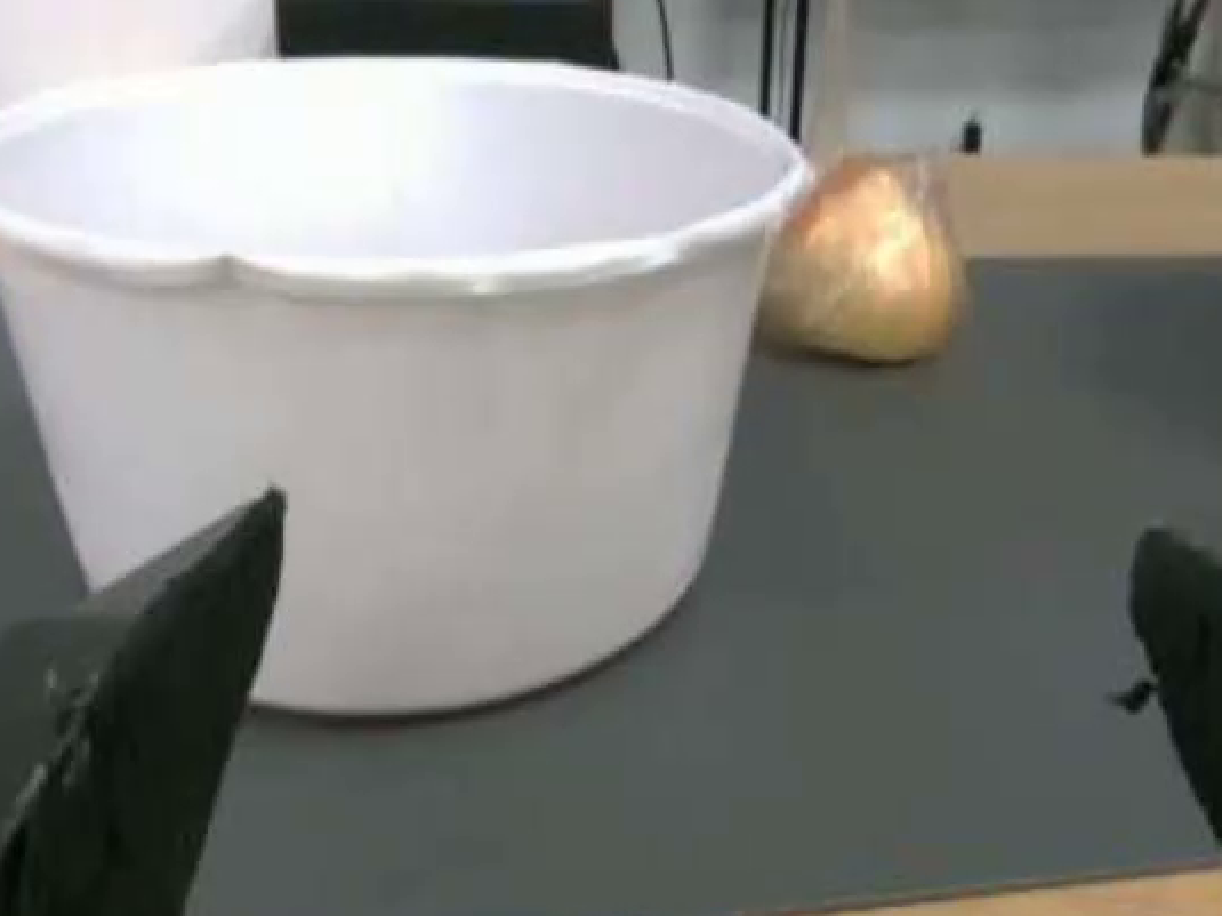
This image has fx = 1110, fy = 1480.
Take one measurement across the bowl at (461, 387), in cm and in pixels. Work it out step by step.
Physical span ≈ 17.6 cm
Edge pixels: (26, 387), (741, 387)
Apparent span = 741 − 26 = 715 px
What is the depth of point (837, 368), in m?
0.470
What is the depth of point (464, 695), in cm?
27.6
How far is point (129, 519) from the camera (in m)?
0.264
